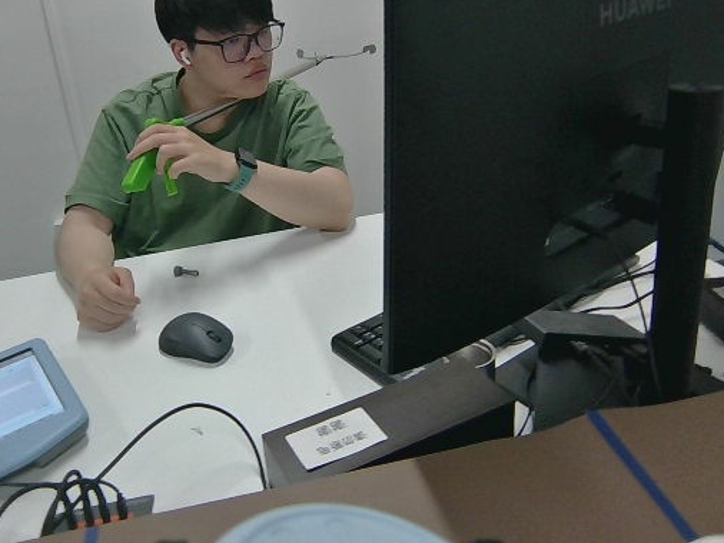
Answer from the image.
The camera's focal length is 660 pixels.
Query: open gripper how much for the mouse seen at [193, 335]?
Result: 0.062 m
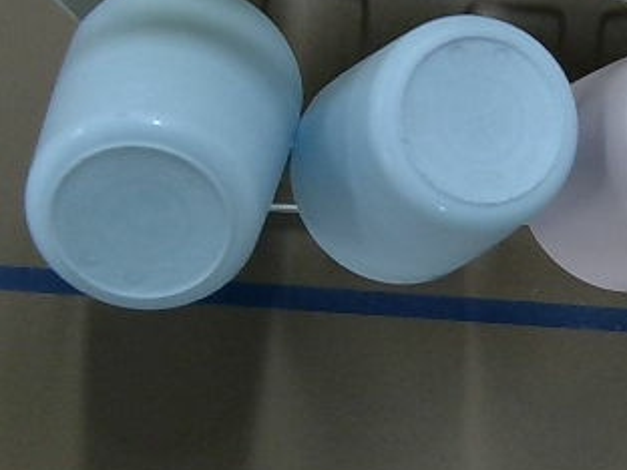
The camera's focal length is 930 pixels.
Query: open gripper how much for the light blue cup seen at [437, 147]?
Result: 0.058 m
